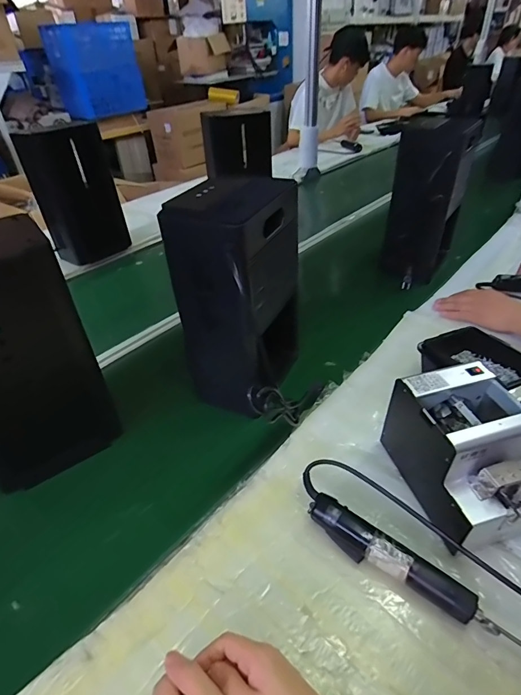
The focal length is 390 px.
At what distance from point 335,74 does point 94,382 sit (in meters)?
2.580

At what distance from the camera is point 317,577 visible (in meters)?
0.472

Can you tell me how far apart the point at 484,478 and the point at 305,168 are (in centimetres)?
166.6

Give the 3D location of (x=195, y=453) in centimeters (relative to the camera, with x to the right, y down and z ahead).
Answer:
(-12.4, 20.4, 75.9)

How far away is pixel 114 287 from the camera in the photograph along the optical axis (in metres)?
1.094

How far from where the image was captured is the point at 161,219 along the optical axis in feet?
1.732

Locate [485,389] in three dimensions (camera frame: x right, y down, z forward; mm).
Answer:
(302, 57, 531)

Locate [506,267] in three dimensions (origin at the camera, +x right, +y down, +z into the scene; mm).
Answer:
(654, -214, 1048)

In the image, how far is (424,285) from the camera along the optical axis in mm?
998

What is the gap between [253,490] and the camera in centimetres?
56.1

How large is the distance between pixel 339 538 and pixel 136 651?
254mm

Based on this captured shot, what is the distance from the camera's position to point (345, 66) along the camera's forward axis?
2.345m

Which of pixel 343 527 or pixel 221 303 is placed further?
pixel 221 303

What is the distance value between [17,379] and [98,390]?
11.7cm

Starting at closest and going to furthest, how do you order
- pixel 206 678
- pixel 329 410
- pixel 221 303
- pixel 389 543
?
1. pixel 206 678
2. pixel 389 543
3. pixel 221 303
4. pixel 329 410

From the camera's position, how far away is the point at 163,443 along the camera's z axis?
29.32 inches

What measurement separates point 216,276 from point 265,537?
0.352 m

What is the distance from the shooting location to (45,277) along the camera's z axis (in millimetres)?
464

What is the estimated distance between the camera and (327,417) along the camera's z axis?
64.5 centimetres

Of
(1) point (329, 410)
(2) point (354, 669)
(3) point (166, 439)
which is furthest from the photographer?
(3) point (166, 439)

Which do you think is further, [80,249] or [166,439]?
[80,249]

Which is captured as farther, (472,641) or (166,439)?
(166,439)

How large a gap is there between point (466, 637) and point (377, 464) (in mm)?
218
